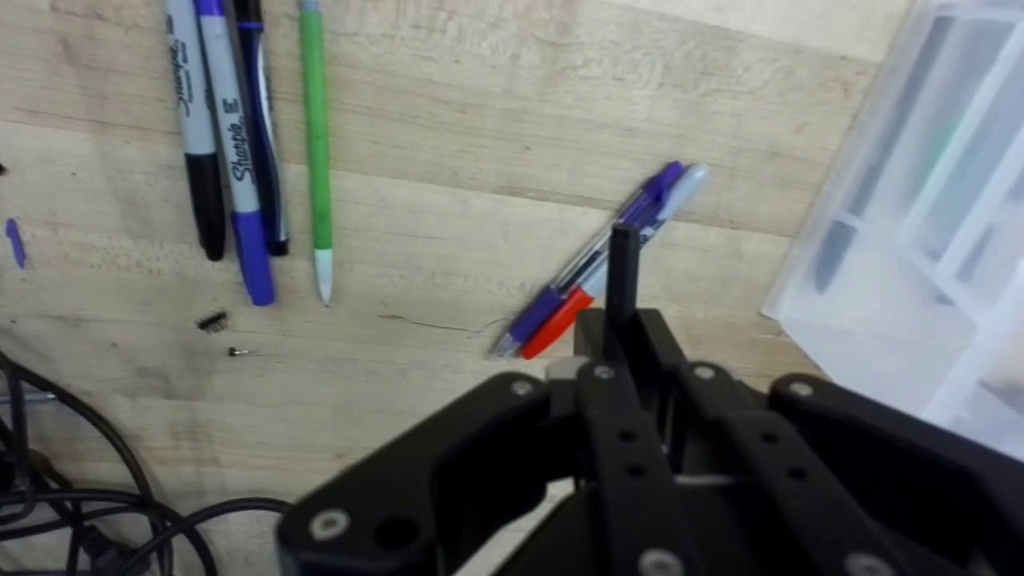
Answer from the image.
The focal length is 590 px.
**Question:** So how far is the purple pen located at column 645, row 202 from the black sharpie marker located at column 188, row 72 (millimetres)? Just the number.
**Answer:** 207

